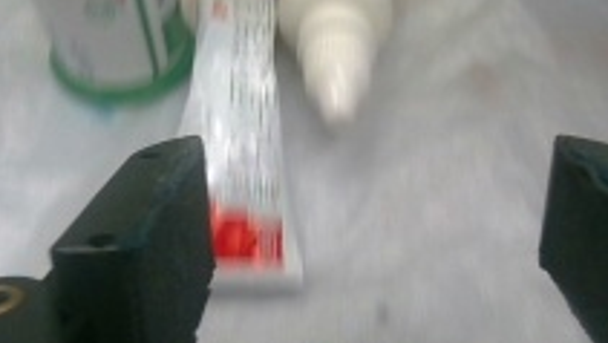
**Please report the distance between the lens and pixel (x=64, y=90). Use a full sentence.**
The estimated depth of pixel (x=64, y=90) from the camera is 17.1 centimeters.

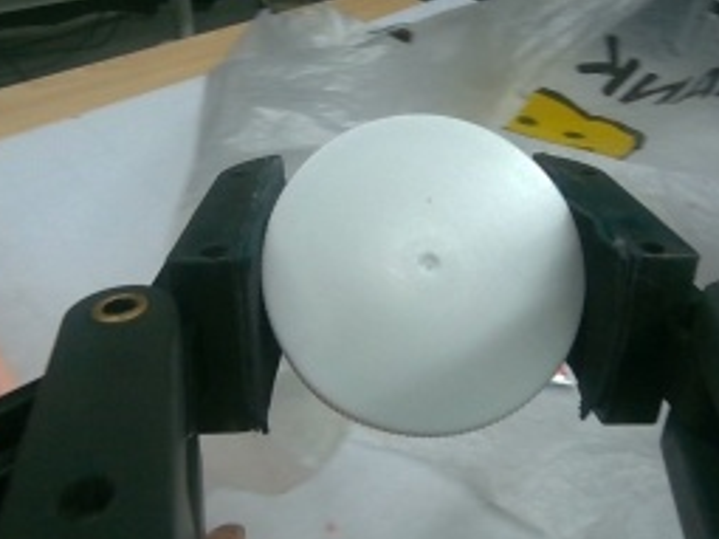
**Please report the distance between the lens and pixel (x=339, y=4). Use a full sentence.**
The estimated depth of pixel (x=339, y=4) from the camera is 60.4 centimeters.

